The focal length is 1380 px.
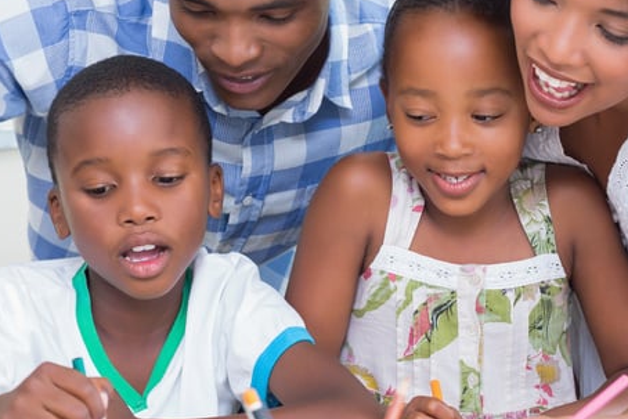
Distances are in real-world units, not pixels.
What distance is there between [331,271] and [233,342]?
0.51 ft

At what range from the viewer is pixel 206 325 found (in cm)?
130

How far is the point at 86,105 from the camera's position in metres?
1.28

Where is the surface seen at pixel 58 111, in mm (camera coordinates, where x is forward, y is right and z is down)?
(1316, -244, -94)

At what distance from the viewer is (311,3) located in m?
1.39

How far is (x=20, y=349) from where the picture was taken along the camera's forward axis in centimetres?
123

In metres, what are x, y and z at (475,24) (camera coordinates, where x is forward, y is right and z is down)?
(1.35, 0.16, -0.18)

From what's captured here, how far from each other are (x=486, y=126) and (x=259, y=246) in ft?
1.45

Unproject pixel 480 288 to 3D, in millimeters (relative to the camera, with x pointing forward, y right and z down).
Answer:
(1405, 170, 80)

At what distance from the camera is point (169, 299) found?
4.29 ft

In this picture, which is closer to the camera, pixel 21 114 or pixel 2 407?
pixel 2 407

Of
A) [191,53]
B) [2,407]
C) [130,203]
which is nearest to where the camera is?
[2,407]

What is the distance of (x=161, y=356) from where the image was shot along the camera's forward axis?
1.28 m

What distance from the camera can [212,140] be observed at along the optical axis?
151 cm

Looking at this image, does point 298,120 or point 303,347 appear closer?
point 303,347

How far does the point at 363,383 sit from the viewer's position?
53.6 inches

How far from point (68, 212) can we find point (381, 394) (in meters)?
0.37

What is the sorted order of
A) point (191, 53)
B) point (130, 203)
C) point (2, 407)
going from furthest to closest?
point (191, 53) > point (130, 203) > point (2, 407)

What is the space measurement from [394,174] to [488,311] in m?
0.18

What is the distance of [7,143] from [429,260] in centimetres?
143

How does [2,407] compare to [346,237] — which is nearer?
[2,407]

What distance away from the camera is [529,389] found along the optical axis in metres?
1.41

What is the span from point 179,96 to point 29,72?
28 centimetres
